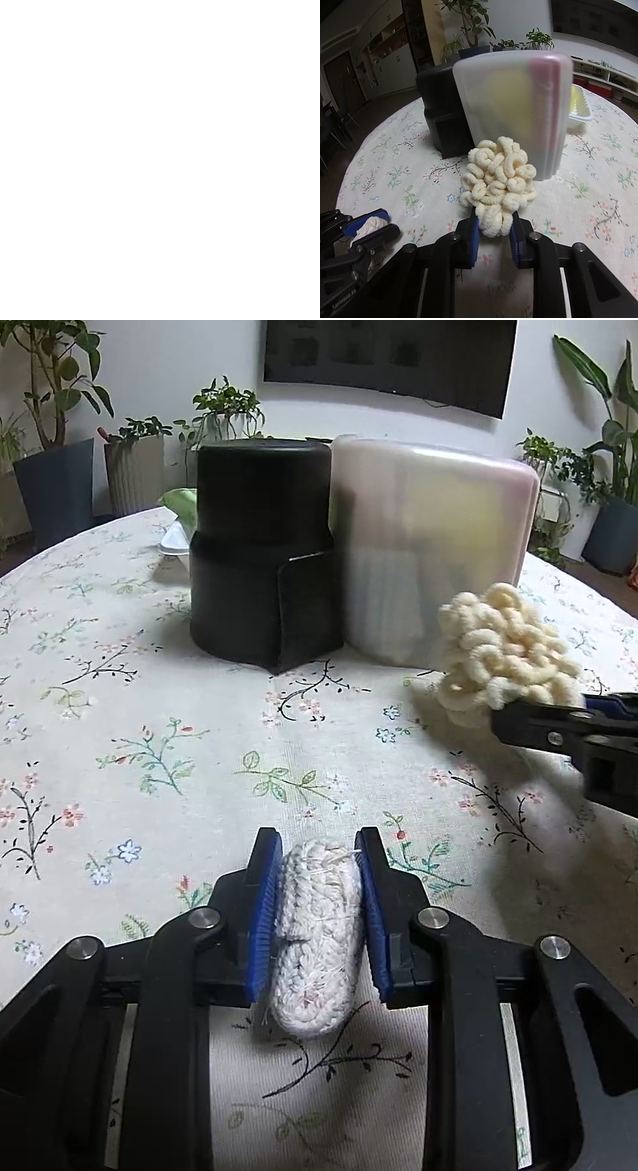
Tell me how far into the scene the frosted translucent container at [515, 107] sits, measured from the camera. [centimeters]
Somewhere near 11.1 centimetres.

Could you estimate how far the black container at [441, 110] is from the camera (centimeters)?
Its depth is about 16.9 centimetres.

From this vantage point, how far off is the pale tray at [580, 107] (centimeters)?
It's roughly 22.5 centimetres from the lens.

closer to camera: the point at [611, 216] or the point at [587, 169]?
It looks like the point at [611, 216] is nearer.

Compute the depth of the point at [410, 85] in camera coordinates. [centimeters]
It's roughly 252.7 centimetres from the lens.

